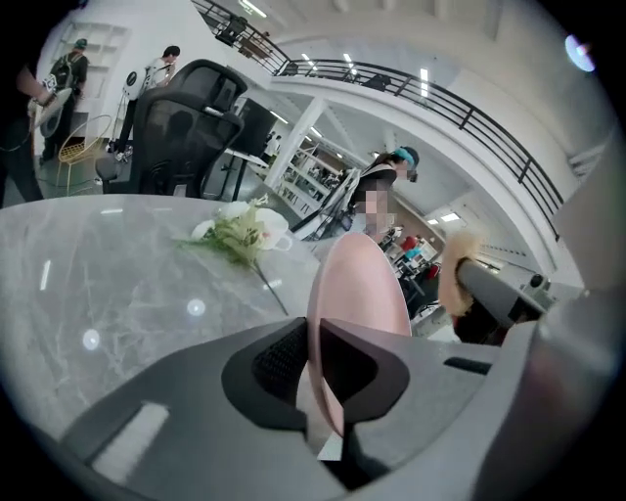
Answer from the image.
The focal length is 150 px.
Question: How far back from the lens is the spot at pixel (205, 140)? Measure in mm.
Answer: ~477 millimeters

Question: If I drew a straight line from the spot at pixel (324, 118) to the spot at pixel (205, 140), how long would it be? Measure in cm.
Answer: ~431.1 centimeters

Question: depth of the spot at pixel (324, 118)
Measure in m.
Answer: ~3.348 meters

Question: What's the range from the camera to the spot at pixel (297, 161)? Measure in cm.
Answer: ~332.0 centimeters

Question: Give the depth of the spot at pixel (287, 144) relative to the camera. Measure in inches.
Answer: ~112.0 inches

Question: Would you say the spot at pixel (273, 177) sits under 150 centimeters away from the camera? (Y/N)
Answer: N

